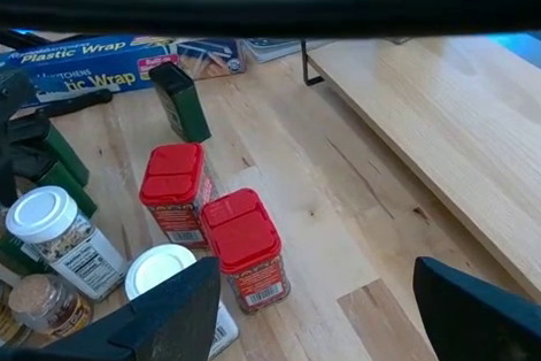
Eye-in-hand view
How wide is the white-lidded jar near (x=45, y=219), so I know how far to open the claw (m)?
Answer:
Around 0.04 metres
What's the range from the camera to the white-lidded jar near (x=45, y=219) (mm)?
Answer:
Around 259 millimetres
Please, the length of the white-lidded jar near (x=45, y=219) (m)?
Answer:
Around 0.11 metres
